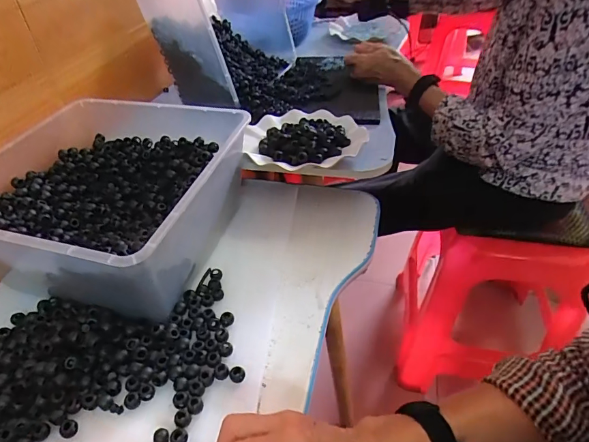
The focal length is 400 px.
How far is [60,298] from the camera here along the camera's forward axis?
1.524 ft

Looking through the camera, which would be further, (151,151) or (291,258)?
(151,151)

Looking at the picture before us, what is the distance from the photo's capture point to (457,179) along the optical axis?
2.512 ft

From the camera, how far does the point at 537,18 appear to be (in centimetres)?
55.5

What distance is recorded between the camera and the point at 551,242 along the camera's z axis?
788mm

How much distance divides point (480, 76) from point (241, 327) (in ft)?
1.957

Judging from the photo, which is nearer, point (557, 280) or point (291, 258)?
point (291, 258)

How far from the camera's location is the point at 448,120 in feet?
2.265

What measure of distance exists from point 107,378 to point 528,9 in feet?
2.304

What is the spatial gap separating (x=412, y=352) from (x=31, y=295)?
2.669 feet

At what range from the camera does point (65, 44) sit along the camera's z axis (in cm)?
61.1

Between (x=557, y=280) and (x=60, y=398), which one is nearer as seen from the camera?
(x=60, y=398)

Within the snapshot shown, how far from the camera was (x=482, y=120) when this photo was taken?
0.658m

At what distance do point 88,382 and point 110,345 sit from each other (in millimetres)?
40

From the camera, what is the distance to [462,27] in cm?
184.8

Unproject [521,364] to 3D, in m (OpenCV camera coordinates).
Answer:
(0.202, 0.129, 0.379)

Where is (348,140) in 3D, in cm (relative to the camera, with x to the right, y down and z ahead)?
(7.7, -11.8, 59.9)

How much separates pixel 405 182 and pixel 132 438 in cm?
64.8

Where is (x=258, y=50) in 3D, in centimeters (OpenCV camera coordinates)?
(-9.0, -41.5, 97.5)

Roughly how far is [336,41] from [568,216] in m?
0.665

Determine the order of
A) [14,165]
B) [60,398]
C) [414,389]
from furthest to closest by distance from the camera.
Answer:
[414,389]
[14,165]
[60,398]

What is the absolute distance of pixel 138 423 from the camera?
0.370 metres

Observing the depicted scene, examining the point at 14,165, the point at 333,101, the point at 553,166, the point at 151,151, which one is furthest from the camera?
the point at 333,101
